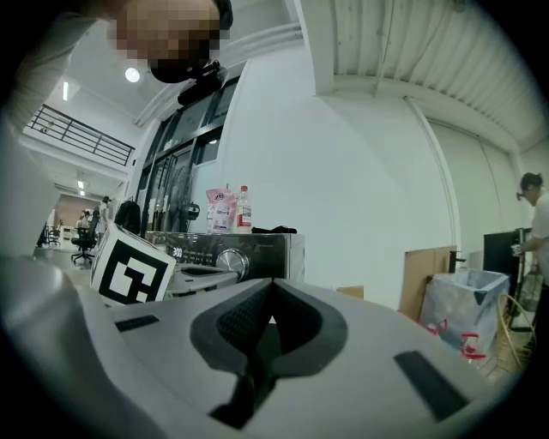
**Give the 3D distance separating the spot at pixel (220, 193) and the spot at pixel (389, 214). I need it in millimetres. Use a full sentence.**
The spot at pixel (389, 214) lies at a distance from the spot at pixel (220, 193) of about 1150 millimeters.

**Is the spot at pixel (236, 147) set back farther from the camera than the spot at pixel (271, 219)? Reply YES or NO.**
YES.

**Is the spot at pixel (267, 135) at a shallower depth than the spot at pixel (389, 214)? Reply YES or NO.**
NO.

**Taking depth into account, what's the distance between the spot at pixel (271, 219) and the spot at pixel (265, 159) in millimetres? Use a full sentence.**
The estimated distance from the spot at pixel (265, 159) to the spot at pixel (271, 219) is 556 millimeters.

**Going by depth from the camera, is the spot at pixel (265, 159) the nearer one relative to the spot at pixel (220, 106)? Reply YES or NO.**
YES.

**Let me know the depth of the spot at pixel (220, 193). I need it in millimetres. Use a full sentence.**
Along the camera's viewing axis, the spot at pixel (220, 193) is 651 millimeters out.

